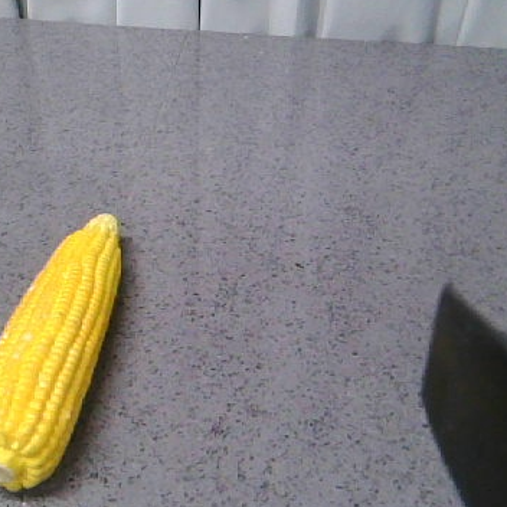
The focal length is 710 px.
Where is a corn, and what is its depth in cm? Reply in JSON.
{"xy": [25, 401], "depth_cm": 31.6}
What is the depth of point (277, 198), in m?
0.515
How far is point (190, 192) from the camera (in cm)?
52.0
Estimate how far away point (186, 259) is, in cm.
46.0
